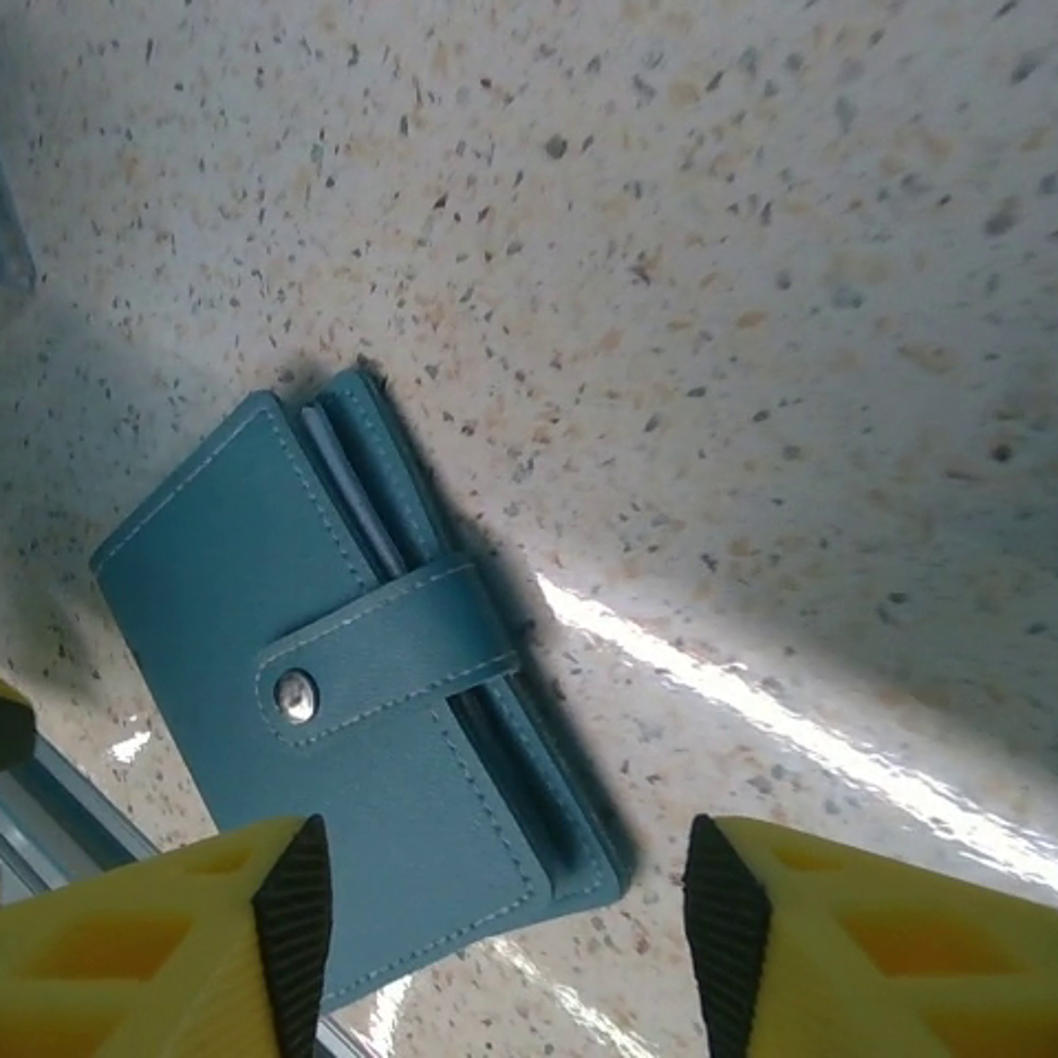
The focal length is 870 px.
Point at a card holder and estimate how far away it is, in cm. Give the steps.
Location: (322, 649)
Opposite edges: (214, 434), (471, 939)
Size in pixels = √((471 − 214)² + (939 − 434)²) = 567 px
True size ≈ 10.3 cm
Depth = focal length × true size / size in pixels = 870 × 10.3 / 567 = 15.8 cm
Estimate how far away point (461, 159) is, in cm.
14.1
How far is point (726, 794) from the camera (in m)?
0.133
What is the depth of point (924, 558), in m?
0.112
